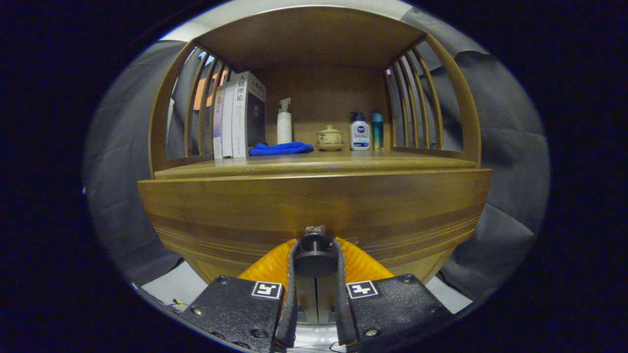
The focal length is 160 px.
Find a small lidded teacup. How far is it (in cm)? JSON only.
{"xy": [329, 137], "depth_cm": 41.2}
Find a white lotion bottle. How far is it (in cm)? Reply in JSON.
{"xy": [359, 131], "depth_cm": 44.6}
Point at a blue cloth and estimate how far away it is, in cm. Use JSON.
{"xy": [280, 148], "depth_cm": 35.8}
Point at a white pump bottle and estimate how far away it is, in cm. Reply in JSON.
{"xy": [284, 122], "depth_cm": 42.9}
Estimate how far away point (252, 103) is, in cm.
34.5
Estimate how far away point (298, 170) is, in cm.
14.6
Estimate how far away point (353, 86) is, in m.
0.438
